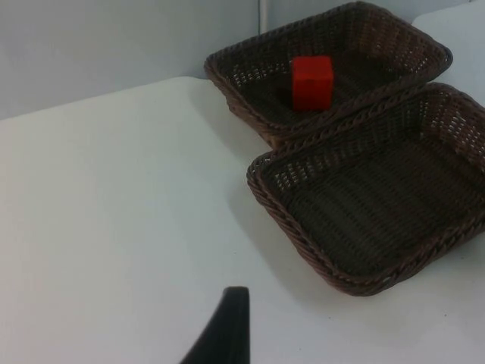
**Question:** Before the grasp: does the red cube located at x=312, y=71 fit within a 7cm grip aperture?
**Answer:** yes

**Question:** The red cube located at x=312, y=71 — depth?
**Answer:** 59.1cm

